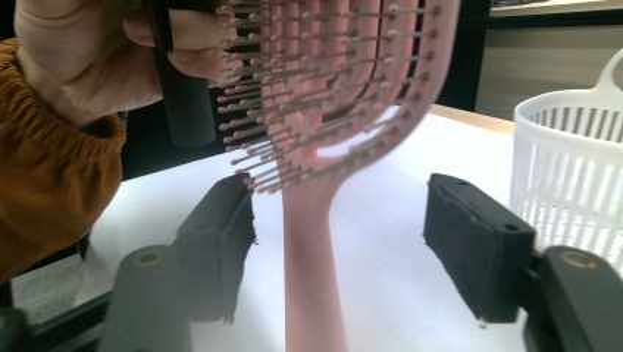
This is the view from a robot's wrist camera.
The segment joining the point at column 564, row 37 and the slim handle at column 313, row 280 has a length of 153cm.
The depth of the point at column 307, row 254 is 11cm.
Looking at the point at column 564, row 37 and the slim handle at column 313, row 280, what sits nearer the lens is the slim handle at column 313, row 280.
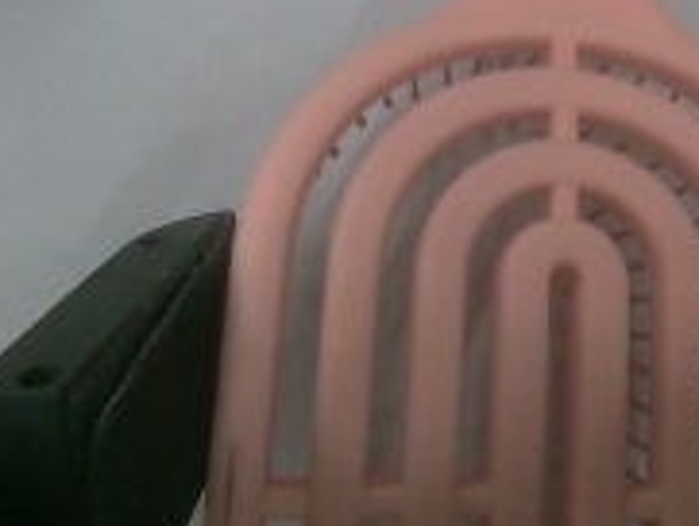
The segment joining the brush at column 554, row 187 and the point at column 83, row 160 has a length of 8cm.
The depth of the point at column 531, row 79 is 9cm.
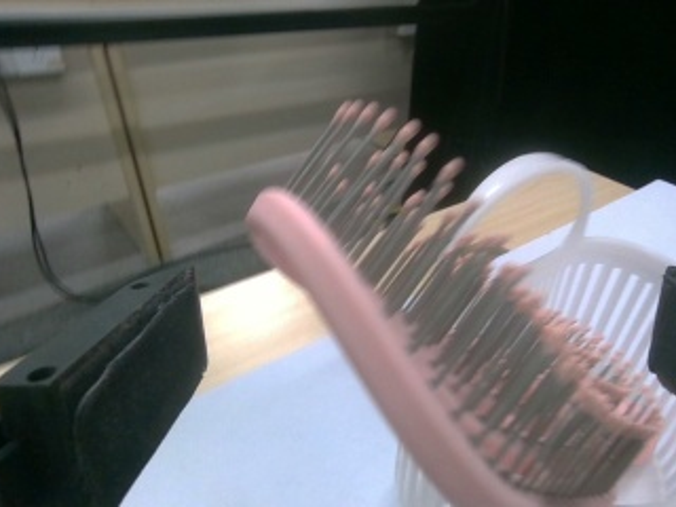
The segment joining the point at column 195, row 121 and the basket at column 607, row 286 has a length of 127cm.
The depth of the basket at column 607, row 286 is 20cm.
